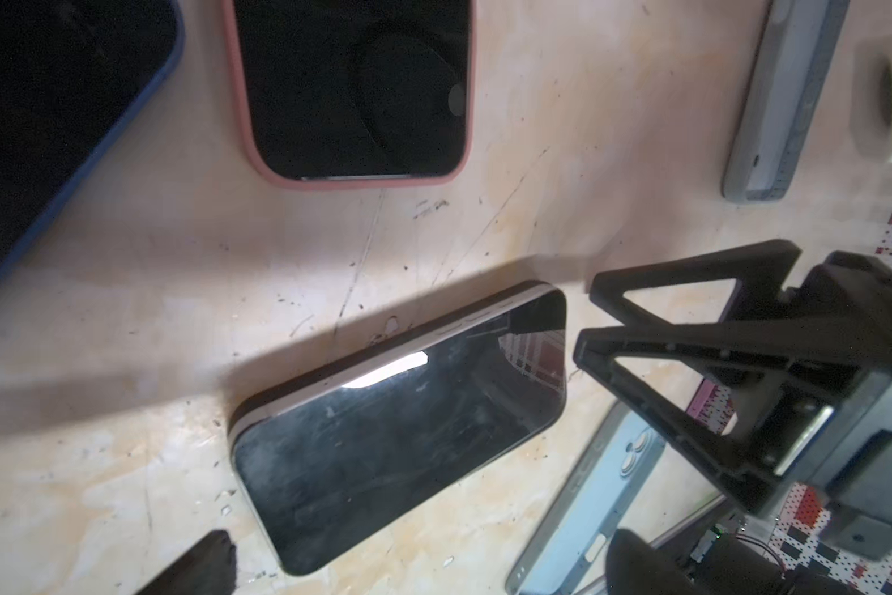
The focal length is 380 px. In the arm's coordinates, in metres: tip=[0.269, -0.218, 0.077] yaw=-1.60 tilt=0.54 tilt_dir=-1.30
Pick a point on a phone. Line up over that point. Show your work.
Phone: at (364, 435)
Spot straight below the gripper: (337, 438)
Error right in the picture ≈ 0.011 m
Error up in the picture ≈ -0.002 m
Picture right, in the arm's axes = (cos(yaw), sin(yaw)) = (cos(-1.60), sin(-1.60)) = (-0.029, -1.000)
Picture up, in the arm's axes = (-sin(yaw), cos(yaw)) = (1.000, -0.029)
Move = error right × picture right + error up × picture up = 0.011 × (-0.029, -1.000) + (-0.002) × (1.000, -0.029) = (-0.002, -0.011) m
Goal = tip + move = (0.269, -0.218) + (-0.002, -0.011) = (0.267, -0.229) m
Distance to move = √((-0.002)² + (-0.011)²) = 0.011 m
Lined up before moving (within 0.02 m)? 0.011 < 0.02, so yes
